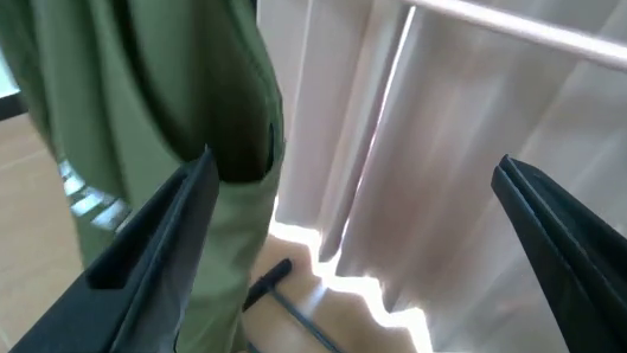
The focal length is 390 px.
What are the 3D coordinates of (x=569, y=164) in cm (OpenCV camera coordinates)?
(43.1, -2.1, 62.4)

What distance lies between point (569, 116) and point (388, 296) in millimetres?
716

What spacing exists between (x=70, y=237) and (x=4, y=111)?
684mm

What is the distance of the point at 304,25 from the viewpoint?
77.0 centimetres

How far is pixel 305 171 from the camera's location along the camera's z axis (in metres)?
1.014

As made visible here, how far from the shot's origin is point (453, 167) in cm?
75.2

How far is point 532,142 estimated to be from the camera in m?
0.640

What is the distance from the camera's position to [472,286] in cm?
92.4

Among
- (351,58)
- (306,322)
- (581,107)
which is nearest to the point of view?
(581,107)

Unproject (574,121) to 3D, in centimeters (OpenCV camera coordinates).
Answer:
(41.1, -8.7, 58.4)

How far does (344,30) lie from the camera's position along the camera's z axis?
28.09 inches

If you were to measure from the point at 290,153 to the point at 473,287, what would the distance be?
567mm

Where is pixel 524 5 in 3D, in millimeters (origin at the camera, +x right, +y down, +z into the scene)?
(299, -243, 532)

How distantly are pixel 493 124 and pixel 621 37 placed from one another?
21.2cm

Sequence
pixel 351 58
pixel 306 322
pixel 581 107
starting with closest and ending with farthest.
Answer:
1. pixel 581 107
2. pixel 351 58
3. pixel 306 322

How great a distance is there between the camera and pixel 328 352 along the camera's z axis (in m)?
1.009

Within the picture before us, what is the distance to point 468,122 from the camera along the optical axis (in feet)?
2.236

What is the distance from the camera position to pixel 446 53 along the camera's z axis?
63.5 cm

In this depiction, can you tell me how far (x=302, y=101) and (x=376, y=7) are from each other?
0.270 m

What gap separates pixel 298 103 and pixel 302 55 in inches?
4.73

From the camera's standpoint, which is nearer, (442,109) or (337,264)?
(442,109)

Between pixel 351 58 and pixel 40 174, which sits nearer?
pixel 351 58

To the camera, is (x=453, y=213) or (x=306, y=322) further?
(x=306, y=322)
